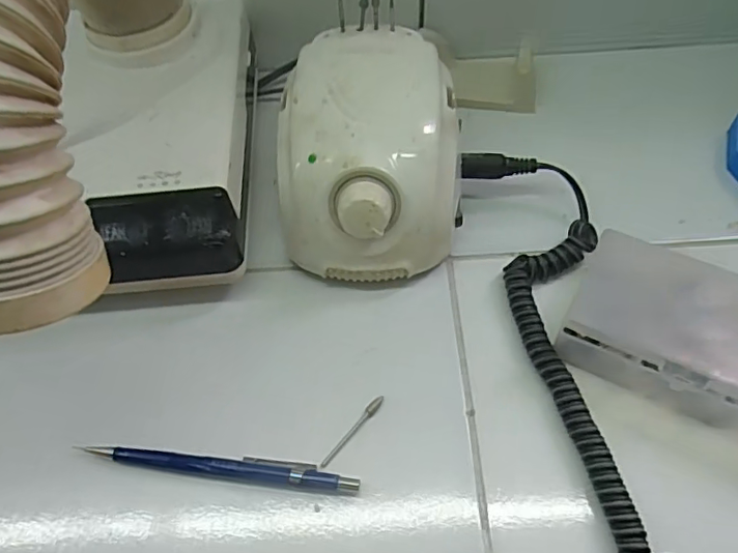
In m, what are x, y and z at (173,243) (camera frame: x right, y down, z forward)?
(-0.101, -0.017, 0.302)

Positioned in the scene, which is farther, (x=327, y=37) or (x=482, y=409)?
(x=327, y=37)

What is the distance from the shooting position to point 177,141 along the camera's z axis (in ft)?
1.057

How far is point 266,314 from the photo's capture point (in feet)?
1.082

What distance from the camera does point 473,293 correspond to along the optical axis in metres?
0.338

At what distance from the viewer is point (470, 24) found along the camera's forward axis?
2.656 feet

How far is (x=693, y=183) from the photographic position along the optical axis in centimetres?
50.8

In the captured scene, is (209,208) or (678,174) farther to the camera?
(678,174)

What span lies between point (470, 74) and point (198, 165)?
22.2 centimetres

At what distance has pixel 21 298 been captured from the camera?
199 millimetres

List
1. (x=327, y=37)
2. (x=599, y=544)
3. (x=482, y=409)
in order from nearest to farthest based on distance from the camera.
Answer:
1. (x=599, y=544)
2. (x=482, y=409)
3. (x=327, y=37)

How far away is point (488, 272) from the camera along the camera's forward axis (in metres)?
0.346

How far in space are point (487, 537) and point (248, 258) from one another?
200 mm

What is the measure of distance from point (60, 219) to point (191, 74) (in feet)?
0.586

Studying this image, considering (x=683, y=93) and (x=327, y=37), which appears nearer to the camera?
(x=327, y=37)

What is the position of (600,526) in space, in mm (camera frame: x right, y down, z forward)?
(103, 111, 260)

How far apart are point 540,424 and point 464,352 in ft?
0.173

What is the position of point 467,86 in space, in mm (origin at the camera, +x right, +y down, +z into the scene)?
(72, -137, 424)

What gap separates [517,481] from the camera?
0.278m

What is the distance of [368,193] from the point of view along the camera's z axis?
11.64 inches

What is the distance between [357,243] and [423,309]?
2.15 inches

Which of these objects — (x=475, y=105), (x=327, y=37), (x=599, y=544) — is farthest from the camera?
(x=475, y=105)

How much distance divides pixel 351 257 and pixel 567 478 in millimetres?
154
